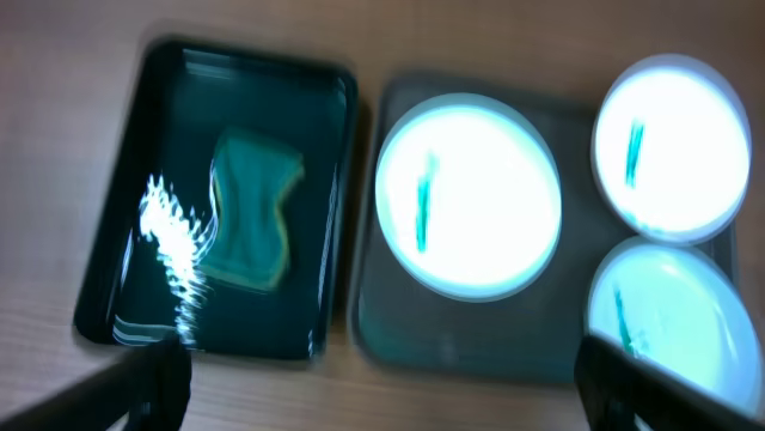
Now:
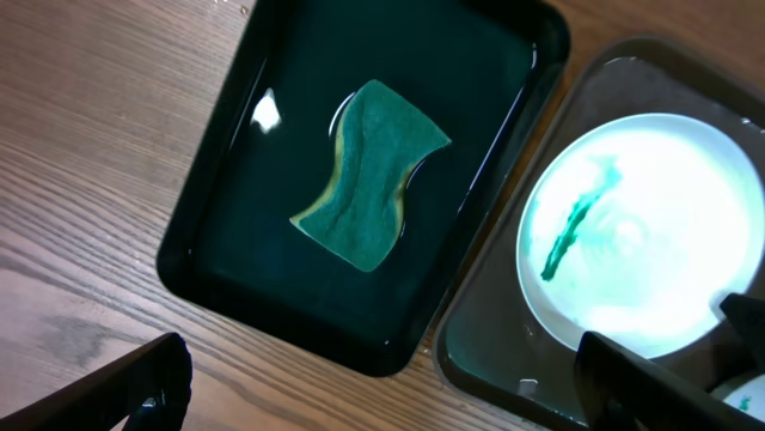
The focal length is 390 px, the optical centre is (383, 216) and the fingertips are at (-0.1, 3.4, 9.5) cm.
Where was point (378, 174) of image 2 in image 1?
[252, 206]
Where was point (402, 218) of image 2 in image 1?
[286, 237]
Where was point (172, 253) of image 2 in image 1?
[88, 321]
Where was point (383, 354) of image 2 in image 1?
[307, 346]
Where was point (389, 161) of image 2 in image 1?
[258, 193]
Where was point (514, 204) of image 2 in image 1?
[369, 203]
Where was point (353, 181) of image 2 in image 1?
[234, 216]
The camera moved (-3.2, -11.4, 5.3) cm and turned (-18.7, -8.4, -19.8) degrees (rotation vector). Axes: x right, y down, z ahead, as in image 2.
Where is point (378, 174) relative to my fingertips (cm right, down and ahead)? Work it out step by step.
Same point in image 1: (252, 206)
Lens distortion: small
Corrected for the turn = (252, 206) rotated by (18.7, 8.4, 19.8) degrees = (339, 41)
Shift in y = 41 - 174 = -133 px
Pixels from centre = 41 - 216 = -175 px
Depth = (focal length × move down - pixels from centre × move ahead) / shift = (390 × (-11.4) - (-175) × 5.3) / (-133) = (-4446 - (-927.5)) / (-133) = -3518.5 / (-133) = 26.5 cm
Right of the camera = (x - centre x) × depth / focal length = (378 - 383) × 26.5 / 390 = -0.3 cm
Down from the camera = (y - centre y) × depth / focal length = (174 - 216) × 26.5 / 390 = -2.9 cm
From the fingertips = (right, down, depth) - fingertips = (-0.3, -2.9, 26.5) - (-0.1, 3.4, 9.5) = (-0.2, -6.3, 17.0) cm
Is that point where the fingertips would close? no
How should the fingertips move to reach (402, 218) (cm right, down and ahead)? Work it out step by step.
Same point in image 1: (286, 237)
Lens distortion: small
Corrected for the turn = (286, 237) rotated by (18.7, 8.4, 19.8) degrees = (362, 85)
Shift in y = 85 - 218 = -133 px
Pixels from centre = 85 - 216 = -131 px
Depth = (focal length × move down - pixels from centre × move ahead) / shift = (390 × (-11.4) - (-131) × 5.3) / (-133) = (-4446 - (-694.3)) / (-133) = -3751.7 / (-133) = 28.2 cm
Right of the camera = (x - centre x) × depth / focal length = (402 - 383) × 28.2 / 390 = 1.4 cm
Down from the camera = (y - centre y) × depth / focal length = (218 - 216) × 28.2 / 390 = 0.1 cm
From the fingertips = (right, down, depth) - fingertips = (1.4, 0.1, 28.2) - (-0.1, 3.4, 9.5) = (1.5, -3.3, 18.7) cm
Is that point where the fingertips would close? no
